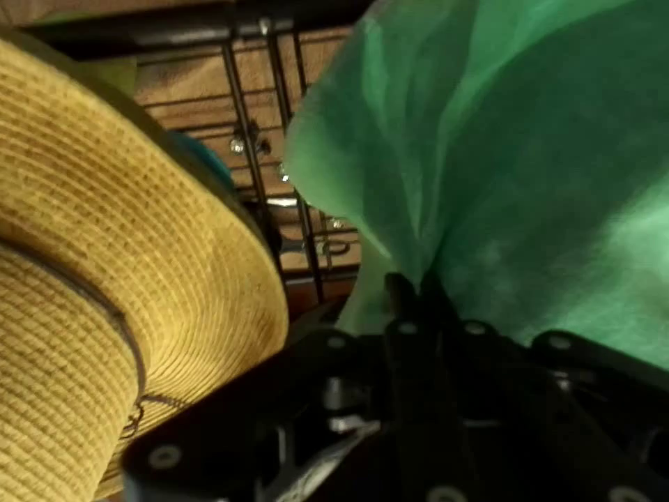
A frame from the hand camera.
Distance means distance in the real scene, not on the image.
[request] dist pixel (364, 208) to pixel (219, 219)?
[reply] 72 mm
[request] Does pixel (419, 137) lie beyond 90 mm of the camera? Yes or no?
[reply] yes
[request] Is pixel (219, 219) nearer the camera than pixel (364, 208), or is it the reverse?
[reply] pixel (364, 208)
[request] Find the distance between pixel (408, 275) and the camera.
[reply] 156 mm
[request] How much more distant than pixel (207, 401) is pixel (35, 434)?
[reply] 65 mm
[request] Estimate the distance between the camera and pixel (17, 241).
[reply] 172 mm
